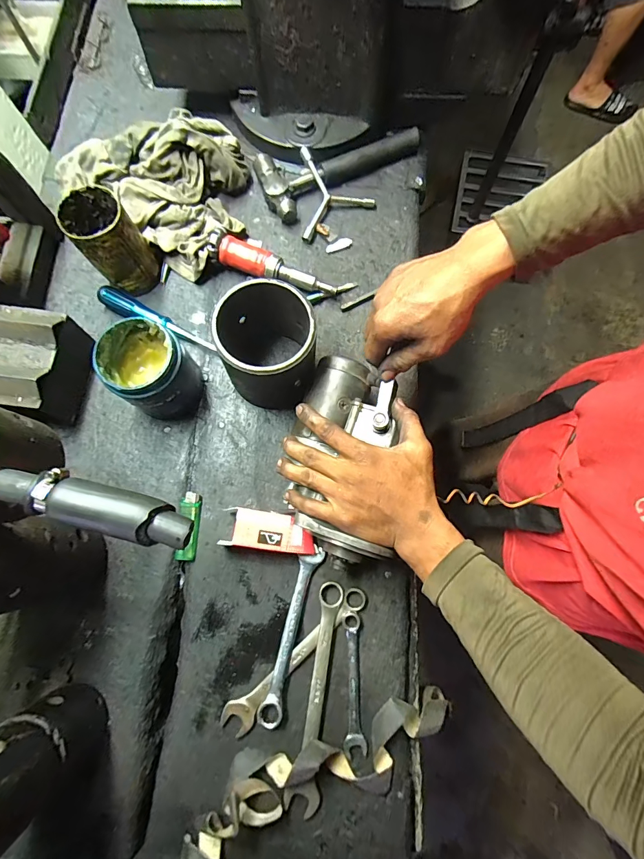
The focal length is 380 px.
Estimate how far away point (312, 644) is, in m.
0.430
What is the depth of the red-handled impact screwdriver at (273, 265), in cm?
53.2
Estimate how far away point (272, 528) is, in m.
0.433
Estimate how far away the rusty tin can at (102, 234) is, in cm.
49.5
